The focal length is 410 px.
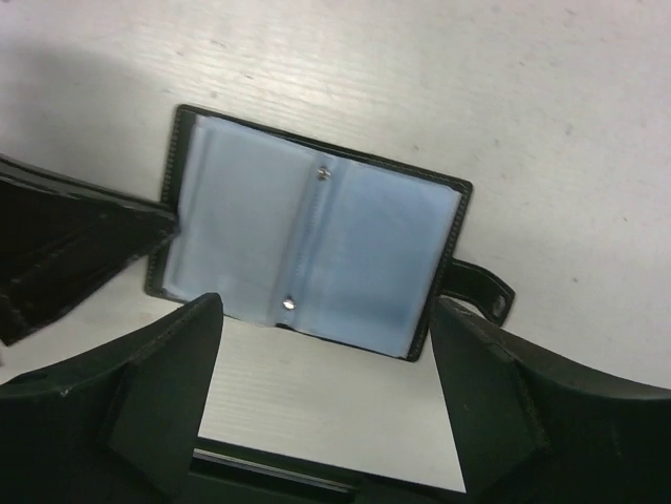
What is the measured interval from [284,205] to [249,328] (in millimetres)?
73

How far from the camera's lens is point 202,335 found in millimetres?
125

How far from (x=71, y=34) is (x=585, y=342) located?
1.050 ft

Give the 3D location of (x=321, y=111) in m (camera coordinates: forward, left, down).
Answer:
(0.210, 0.006, -0.071)

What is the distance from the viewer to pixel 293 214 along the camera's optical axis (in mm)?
218

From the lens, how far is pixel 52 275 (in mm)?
166

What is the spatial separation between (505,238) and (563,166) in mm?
48

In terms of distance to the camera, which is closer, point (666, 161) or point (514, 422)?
point (514, 422)

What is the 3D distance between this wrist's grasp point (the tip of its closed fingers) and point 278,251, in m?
0.080

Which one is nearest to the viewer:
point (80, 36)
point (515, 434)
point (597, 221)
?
point (515, 434)

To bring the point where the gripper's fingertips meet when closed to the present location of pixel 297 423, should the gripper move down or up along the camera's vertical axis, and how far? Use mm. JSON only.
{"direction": "down", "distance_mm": 84}

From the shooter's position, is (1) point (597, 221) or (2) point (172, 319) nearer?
(2) point (172, 319)

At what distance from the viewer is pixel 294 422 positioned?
245 mm

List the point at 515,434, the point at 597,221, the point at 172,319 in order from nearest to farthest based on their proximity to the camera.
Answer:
the point at 515,434 → the point at 172,319 → the point at 597,221

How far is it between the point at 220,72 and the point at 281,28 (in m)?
0.037

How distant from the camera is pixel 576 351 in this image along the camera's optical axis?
0.778 feet

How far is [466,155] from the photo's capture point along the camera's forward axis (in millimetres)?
215

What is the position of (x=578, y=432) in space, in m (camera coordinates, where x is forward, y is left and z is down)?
(0.061, -0.037, 0.027)

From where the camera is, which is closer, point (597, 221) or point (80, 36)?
point (80, 36)

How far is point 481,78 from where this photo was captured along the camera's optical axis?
207mm

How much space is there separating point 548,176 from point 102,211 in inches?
8.62

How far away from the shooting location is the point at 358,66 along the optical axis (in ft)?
0.676

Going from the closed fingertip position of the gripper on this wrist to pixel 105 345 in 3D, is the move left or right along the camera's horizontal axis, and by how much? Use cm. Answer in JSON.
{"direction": "left", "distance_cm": 4.9}

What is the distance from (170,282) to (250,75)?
11.7 cm

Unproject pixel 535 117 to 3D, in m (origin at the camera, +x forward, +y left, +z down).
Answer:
(0.211, -0.104, -0.069)

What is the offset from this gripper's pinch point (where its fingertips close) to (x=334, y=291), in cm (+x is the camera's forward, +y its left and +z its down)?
(7.4, -0.4, 0.3)

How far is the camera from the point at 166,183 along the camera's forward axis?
0.215 m
